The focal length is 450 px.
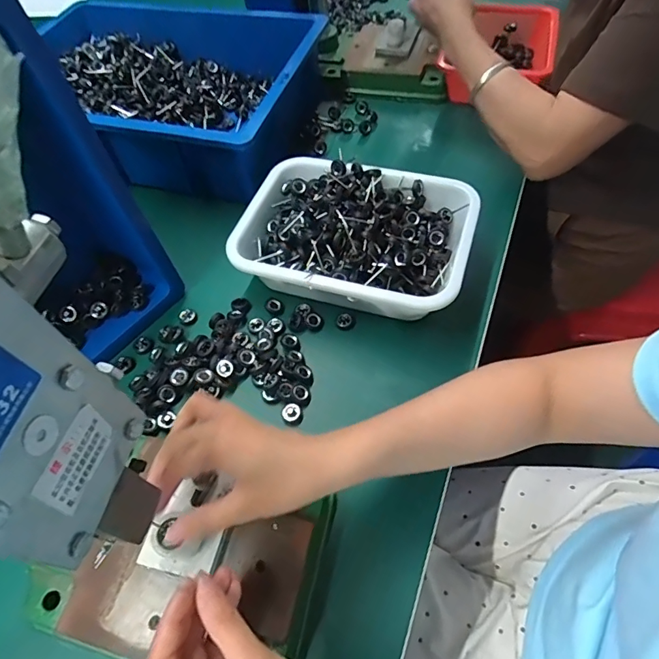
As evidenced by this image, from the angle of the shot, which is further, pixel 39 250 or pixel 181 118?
pixel 181 118

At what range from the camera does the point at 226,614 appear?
10.56 inches

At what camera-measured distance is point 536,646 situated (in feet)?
1.326

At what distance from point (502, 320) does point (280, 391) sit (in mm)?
481

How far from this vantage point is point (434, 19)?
0.550m

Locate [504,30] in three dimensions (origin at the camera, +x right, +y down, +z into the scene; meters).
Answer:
(0.278, -0.476, 0.722)

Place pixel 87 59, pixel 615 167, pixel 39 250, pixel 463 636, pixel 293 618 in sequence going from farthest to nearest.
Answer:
pixel 87 59
pixel 615 167
pixel 463 636
pixel 293 618
pixel 39 250

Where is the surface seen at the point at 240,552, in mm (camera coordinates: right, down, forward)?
(-66, 166, 337)

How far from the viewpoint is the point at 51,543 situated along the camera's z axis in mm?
183

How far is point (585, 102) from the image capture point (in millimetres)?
474

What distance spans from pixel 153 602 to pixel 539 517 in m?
0.396

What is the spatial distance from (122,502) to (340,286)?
10.81 inches

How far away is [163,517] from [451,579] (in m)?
0.321

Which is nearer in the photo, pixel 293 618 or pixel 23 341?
pixel 23 341

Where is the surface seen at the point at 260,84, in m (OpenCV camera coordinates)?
(-0.112, -0.393, 0.728)

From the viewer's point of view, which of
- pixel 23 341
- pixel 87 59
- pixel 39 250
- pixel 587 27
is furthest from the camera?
pixel 87 59

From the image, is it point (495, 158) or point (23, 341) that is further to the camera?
point (495, 158)

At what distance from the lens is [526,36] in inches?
28.19

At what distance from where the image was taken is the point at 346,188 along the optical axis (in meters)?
0.509

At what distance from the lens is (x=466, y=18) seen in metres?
0.524

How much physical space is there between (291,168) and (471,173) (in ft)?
0.807

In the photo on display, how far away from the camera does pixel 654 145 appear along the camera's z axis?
558mm

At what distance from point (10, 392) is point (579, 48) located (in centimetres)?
70.8
